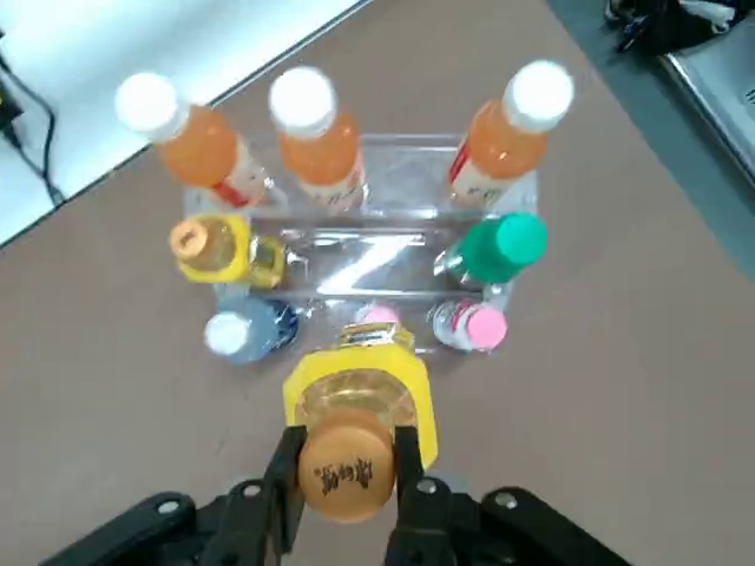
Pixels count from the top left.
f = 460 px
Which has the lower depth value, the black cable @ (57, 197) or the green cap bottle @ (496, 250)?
The green cap bottle

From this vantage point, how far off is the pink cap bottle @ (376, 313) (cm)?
48.8 centimeters

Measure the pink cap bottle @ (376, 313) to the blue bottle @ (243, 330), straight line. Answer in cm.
13.8 centimeters

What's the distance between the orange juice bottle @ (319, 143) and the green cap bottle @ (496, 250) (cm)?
16.5 centimeters

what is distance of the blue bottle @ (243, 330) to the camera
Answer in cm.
43.7 centimeters

